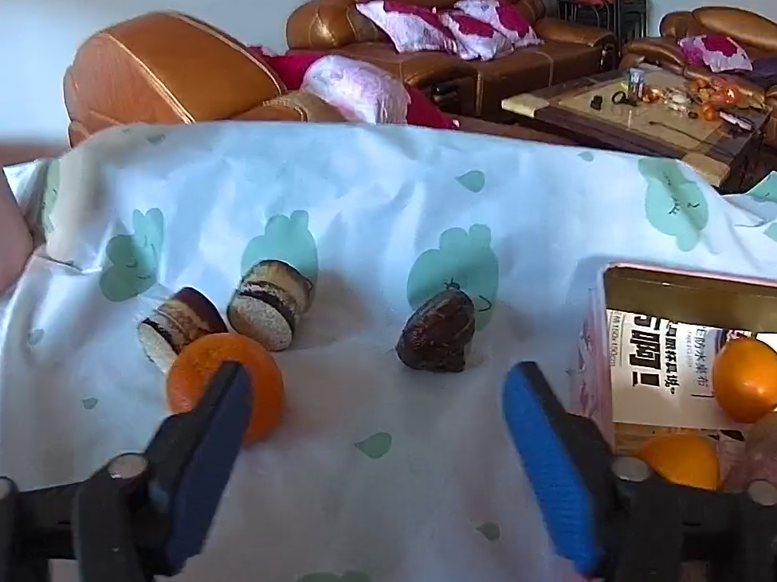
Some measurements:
Input: Does the dark brown fruit at pixel x=438, y=335 measure more than 0.6 inches in width?
Output: Yes
Input: Down or up in the picture: which way must the dark brown fruit at pixel x=438, y=335 go to end up at the cartoon-print cloth at pixel x=371, y=580?
Output: Down
Input: Does moving the dark brown fruit at pixel x=438, y=335 to where the cartoon-print cloth at pixel x=371, y=580 is mean moving it farther from the camera or closer to the camera?
Output: Closer
